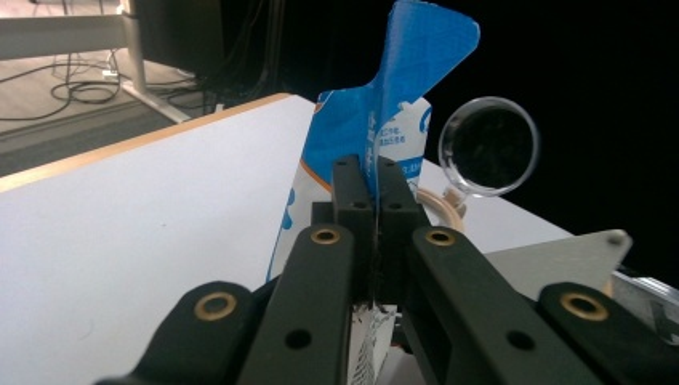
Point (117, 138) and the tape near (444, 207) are 163.6 cm apart.
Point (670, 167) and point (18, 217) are 151.2 cm apart.
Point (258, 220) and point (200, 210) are 6.0 cm apart.
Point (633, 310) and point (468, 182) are 160.5 cm apart.
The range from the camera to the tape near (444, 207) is 29.6 cm.
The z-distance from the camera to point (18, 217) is 30.5 cm.
